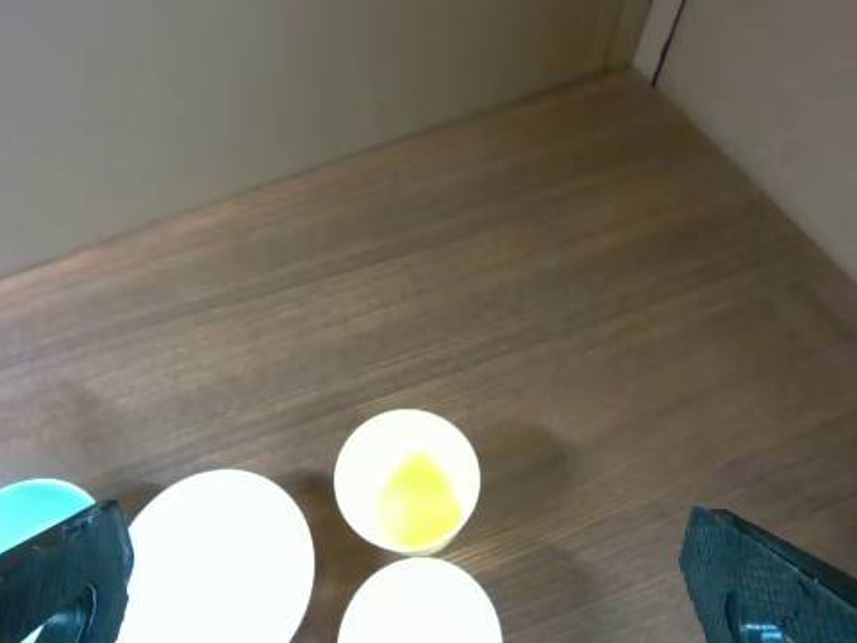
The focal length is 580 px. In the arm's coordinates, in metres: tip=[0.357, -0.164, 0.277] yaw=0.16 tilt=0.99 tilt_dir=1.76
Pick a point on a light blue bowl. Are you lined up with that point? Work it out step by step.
Light blue bowl: at (27, 506)
Where the gripper would land, going straight down: (444, 638)
Gap right in the image ≈ -0.263 m
Gap up in the image ≈ 0.070 m
Image right, in the arm's axes = (cos(yaw), sin(yaw)) = (cos(0.16), sin(0.16)) = (0.987, 0.159)
Image up, in the arm's axes = (-sin(yaw), cos(yaw)) = (-0.159, 0.987)
Move = gap right · image right + gap up · image up = -0.263 · (0.987, 0.159) + 0.070 · (-0.159, 0.987) = (-0.271, 0.027) m
New position = tip + move = (0.357, -0.164) + (-0.271, 0.027) = (0.086, -0.137) m
Distance to move = √((-0.271)² + 0.027²) = 0.272 m
Lined up (within 0.02 m)? 0.272 ≥ 0.02, so no
